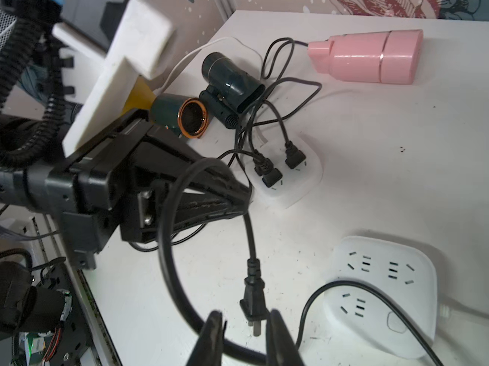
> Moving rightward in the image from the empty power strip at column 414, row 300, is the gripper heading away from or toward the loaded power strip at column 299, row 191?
Away from
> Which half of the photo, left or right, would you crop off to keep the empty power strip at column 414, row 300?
Left
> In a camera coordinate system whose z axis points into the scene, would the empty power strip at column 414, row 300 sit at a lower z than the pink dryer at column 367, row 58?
Yes
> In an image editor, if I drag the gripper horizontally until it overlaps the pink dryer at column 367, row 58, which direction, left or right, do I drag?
Right
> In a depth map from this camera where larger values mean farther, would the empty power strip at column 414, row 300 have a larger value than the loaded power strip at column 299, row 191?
No
